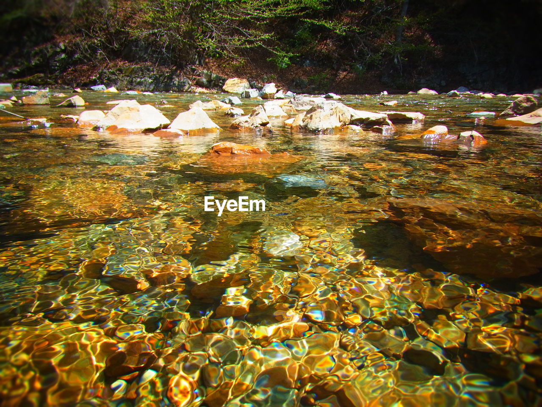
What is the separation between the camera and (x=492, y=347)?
995 millimetres

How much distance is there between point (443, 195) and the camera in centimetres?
240

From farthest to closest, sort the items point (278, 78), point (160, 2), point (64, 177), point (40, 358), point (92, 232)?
point (278, 78)
point (160, 2)
point (64, 177)
point (92, 232)
point (40, 358)

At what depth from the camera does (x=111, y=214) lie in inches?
79.4

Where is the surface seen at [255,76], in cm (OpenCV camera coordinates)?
(-113, -959, 2245)

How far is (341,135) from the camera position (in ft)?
18.1

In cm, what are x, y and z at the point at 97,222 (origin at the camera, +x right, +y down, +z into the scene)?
(-110, 12, 190)

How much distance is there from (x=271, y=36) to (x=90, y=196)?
953 inches

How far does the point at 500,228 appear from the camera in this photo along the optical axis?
1.81 metres

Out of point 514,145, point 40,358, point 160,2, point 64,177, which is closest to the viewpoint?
point 40,358

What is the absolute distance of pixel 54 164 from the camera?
326 cm

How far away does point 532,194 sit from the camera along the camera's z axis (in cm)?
240

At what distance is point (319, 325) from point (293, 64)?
81.5ft

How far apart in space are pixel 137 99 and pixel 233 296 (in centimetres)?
1311

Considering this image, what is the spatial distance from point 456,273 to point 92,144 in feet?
15.7

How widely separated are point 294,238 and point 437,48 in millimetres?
26112

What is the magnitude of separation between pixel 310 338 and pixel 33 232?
1.73 m

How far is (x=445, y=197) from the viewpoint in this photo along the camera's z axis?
2.34 meters

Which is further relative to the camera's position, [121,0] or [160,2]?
[160,2]

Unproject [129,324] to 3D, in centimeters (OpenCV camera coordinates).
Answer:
(-51, 44, 108)

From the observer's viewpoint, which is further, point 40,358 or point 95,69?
point 95,69

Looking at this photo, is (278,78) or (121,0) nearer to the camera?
(121,0)

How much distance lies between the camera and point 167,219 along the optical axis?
6.42ft
